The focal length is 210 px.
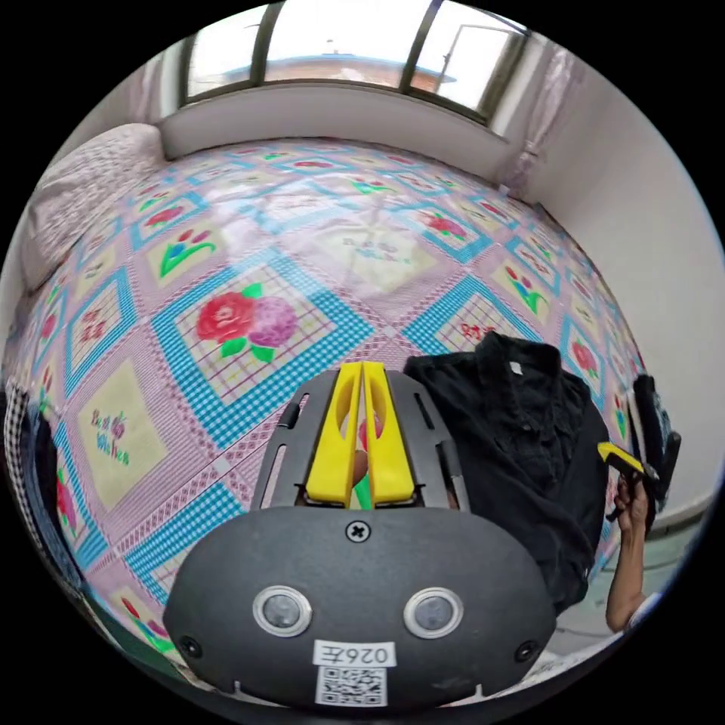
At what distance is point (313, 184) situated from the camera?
1.572 feet

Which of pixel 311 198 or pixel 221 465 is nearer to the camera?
pixel 221 465

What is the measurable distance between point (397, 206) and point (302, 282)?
1.312ft

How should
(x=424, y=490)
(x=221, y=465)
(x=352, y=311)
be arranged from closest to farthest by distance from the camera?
(x=424, y=490) < (x=221, y=465) < (x=352, y=311)

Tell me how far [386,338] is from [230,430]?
9.51 inches

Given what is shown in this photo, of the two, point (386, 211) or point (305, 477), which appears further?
point (386, 211)

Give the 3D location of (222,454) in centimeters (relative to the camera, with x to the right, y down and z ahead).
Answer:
(-17.1, 10.0, 20.7)

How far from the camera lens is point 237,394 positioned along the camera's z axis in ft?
0.779

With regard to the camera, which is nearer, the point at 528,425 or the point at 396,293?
the point at 528,425

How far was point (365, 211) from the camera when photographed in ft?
1.440

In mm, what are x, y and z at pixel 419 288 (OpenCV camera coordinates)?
(97, -148, 360)

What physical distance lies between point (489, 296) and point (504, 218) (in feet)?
2.235

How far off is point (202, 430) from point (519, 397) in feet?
1.509

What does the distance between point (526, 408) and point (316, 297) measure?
0.382 meters

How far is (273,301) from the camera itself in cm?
29.6

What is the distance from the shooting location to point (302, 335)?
0.284 metres

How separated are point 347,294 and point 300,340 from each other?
109 millimetres

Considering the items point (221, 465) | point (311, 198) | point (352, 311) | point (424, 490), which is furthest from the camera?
point (311, 198)

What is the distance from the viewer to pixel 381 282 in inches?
13.67

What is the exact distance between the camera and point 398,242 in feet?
1.333

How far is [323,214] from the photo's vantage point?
16.09 inches

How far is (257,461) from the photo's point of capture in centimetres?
21.2

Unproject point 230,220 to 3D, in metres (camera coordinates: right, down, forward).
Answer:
(-0.320, -0.352, 0.366)
